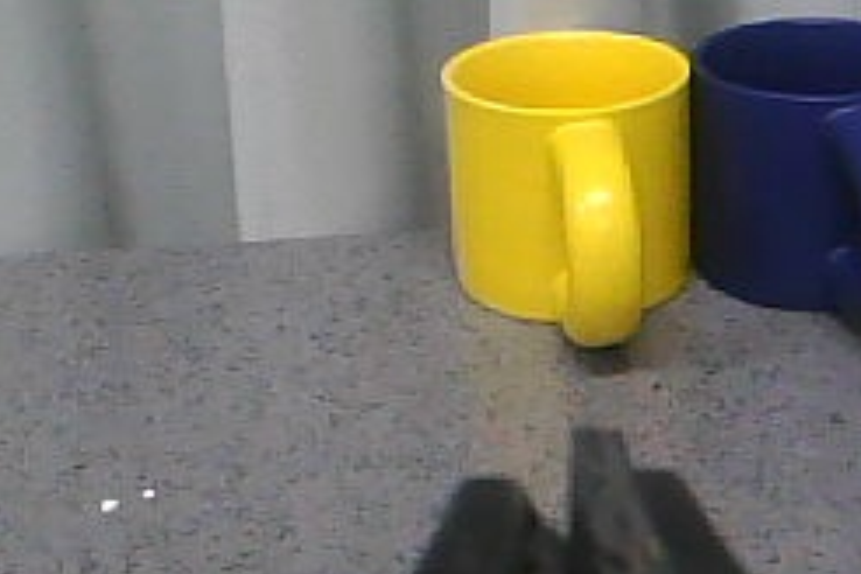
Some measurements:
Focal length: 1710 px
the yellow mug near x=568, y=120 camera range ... 22.4in
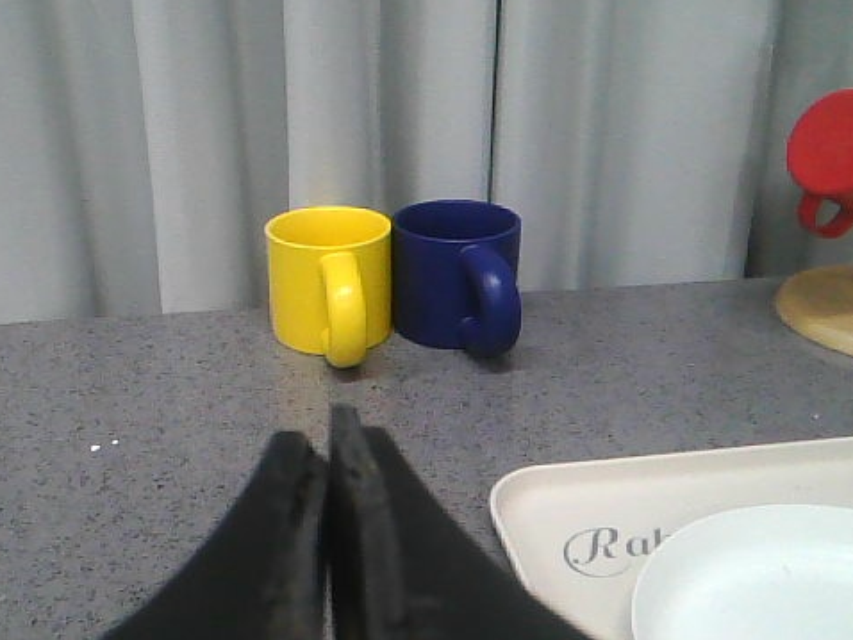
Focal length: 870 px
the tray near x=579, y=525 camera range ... 16.7in
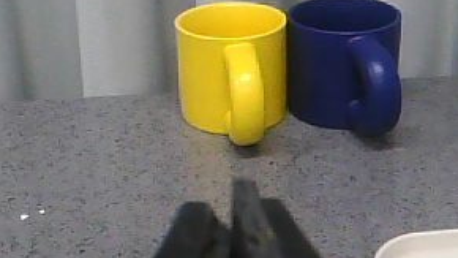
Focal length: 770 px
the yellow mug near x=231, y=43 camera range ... 22.4in
